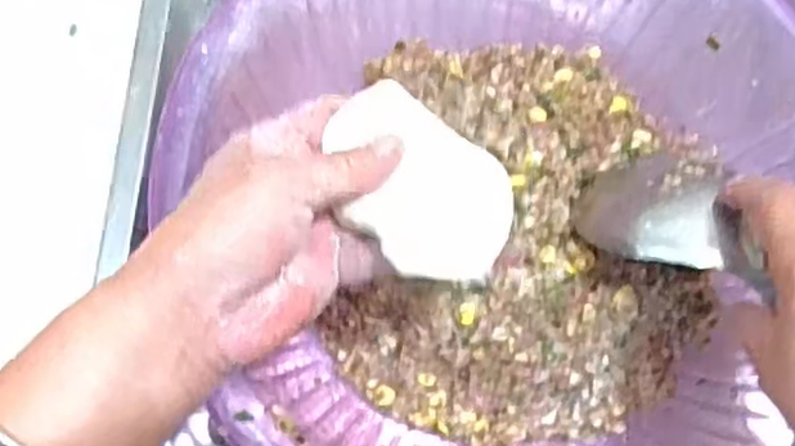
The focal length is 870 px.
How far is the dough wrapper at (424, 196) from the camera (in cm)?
34.8
